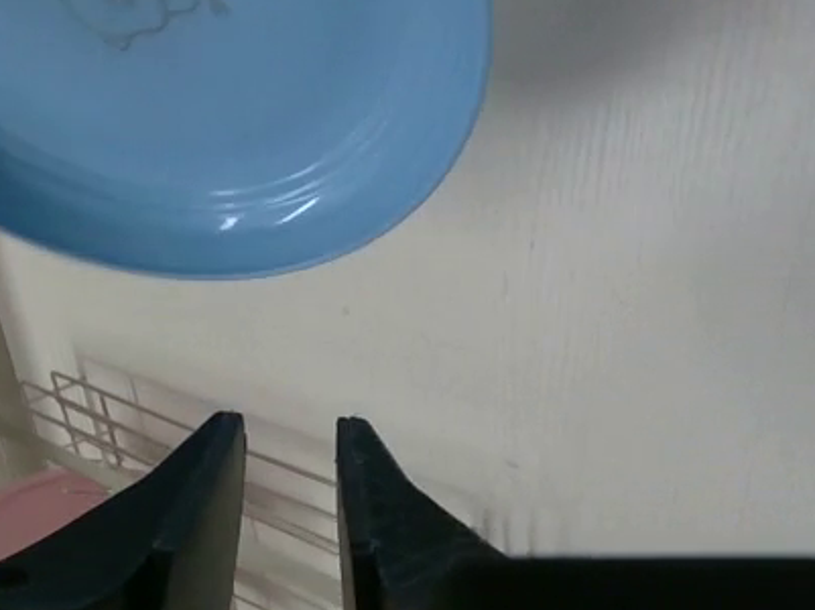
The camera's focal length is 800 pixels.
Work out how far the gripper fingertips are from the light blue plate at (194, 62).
That's about 0.141 m.

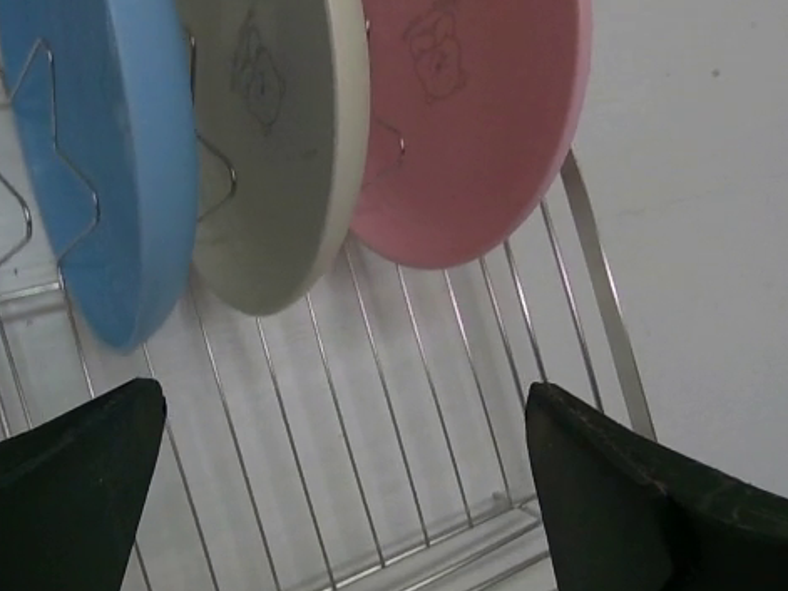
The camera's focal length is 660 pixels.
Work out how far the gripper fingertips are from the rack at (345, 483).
That's about 0.250 m.

